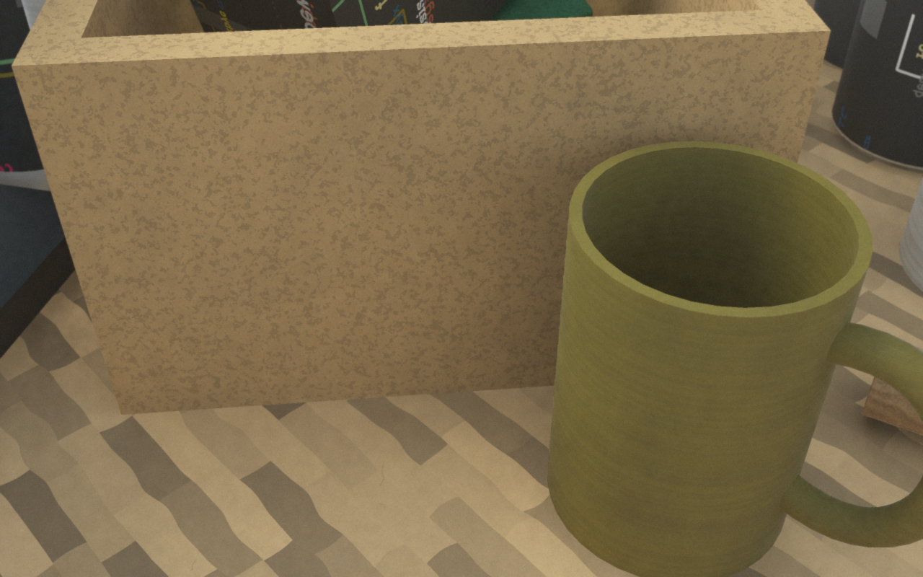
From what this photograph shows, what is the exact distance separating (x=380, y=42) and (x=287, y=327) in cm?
9.4

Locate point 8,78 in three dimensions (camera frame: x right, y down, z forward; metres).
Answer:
(-0.166, -0.077, 0.369)

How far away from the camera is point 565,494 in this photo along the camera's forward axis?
0.904ft

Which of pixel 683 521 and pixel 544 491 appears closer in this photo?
pixel 683 521

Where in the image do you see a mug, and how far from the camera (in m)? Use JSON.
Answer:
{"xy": [704, 383], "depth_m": 0.221}

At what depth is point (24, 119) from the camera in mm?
380

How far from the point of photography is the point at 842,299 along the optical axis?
21.5 cm

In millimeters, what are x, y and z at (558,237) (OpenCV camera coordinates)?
(28, -14, 287)

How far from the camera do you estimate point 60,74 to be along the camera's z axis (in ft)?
0.79

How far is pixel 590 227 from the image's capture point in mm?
256

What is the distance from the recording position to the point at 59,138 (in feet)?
0.83

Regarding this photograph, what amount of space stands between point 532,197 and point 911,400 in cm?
10.9

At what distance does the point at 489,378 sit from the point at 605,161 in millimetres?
94

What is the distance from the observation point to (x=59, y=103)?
246 millimetres

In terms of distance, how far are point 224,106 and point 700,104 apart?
12.2 centimetres

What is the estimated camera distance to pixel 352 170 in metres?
0.27

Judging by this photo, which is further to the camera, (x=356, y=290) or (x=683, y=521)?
(x=356, y=290)

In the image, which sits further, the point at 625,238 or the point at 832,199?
the point at 625,238
